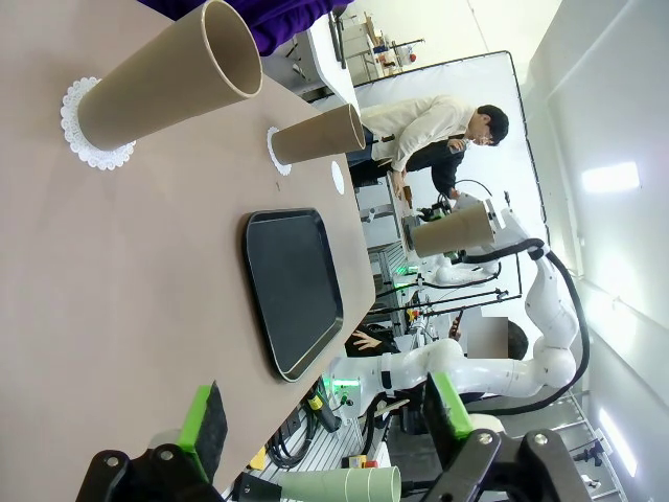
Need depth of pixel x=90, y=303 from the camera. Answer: About 26.6 cm.
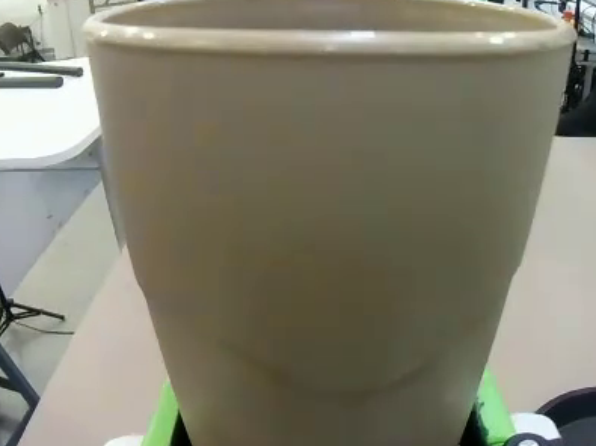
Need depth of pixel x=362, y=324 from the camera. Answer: About 6.8 cm.
